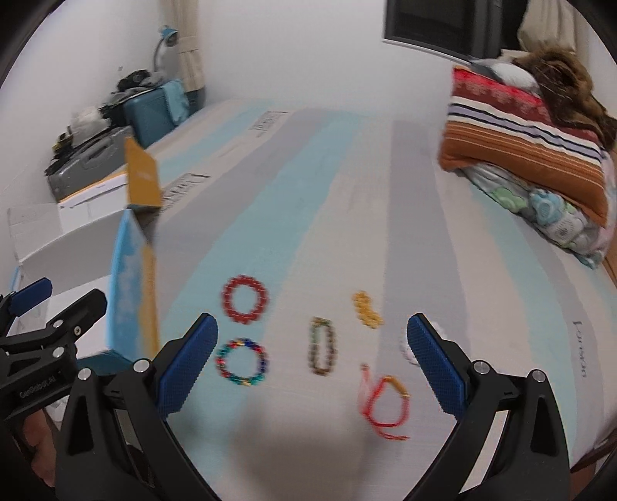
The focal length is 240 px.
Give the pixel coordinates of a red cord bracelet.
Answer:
(383,401)

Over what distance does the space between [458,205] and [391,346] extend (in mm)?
469

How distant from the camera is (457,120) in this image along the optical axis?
58.6 cm

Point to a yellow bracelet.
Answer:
(366, 309)

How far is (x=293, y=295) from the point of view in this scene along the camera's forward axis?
1.097 ft

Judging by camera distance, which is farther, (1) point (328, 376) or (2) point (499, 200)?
(2) point (499, 200)

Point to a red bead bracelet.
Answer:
(244, 298)

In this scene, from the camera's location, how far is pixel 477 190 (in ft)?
2.094

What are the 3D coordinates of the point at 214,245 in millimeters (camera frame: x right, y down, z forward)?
(-178, -11, 396)

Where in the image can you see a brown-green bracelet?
(322,345)

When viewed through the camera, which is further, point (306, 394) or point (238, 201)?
point (238, 201)

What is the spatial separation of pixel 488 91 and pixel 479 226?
20.39 inches

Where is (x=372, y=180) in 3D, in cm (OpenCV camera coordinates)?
(15.3, -18.9, 59.7)

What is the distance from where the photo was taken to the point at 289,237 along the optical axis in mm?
422

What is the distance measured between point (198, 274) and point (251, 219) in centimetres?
16.0

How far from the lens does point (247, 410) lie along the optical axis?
0.220 m

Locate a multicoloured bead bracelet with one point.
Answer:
(241, 362)

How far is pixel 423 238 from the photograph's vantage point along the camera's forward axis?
44.3 cm

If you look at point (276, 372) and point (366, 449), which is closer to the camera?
point (366, 449)

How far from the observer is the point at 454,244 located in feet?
1.432

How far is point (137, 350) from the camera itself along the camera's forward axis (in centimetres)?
19.5

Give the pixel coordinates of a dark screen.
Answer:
[443, 23]

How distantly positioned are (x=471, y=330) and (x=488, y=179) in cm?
57.8
